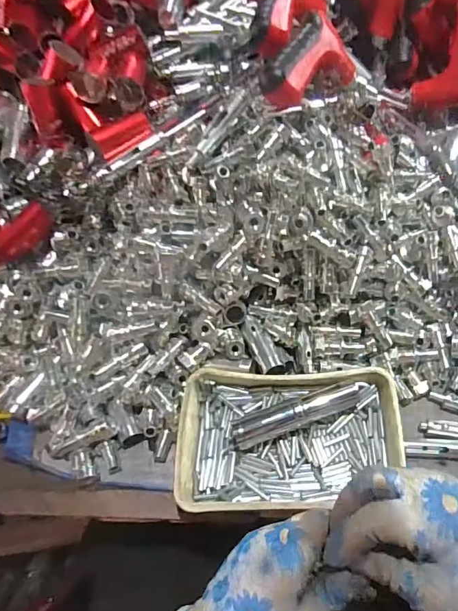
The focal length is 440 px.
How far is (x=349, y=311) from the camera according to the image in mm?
450

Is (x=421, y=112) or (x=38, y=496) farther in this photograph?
(x=421, y=112)

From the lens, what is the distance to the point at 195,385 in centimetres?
43.3

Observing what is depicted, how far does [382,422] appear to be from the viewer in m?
0.402

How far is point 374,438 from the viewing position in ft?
1.311

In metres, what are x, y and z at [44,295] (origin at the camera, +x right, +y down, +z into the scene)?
(-0.180, -0.002, 0.502)

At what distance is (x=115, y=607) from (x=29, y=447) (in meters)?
0.261

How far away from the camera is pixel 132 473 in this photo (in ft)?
1.418

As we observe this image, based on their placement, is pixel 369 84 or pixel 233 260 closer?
pixel 233 260

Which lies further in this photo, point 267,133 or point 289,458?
point 267,133

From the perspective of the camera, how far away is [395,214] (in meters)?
0.455

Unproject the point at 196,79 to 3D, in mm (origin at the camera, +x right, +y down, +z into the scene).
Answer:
(-27, -260, 584)

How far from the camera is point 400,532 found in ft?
0.690

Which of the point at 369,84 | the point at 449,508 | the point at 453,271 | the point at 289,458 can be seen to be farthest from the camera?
the point at 369,84

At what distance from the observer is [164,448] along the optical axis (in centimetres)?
42.7

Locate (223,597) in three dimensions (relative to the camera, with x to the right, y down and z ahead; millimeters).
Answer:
(-2, 183, 254)

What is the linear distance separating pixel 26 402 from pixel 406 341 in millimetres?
387

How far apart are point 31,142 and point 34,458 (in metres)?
0.352

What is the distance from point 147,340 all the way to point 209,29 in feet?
1.236

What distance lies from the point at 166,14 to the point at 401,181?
0.339m

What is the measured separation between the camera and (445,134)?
0.560m

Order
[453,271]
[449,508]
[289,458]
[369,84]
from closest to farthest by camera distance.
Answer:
[449,508] < [289,458] < [453,271] < [369,84]

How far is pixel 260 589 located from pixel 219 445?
179 millimetres
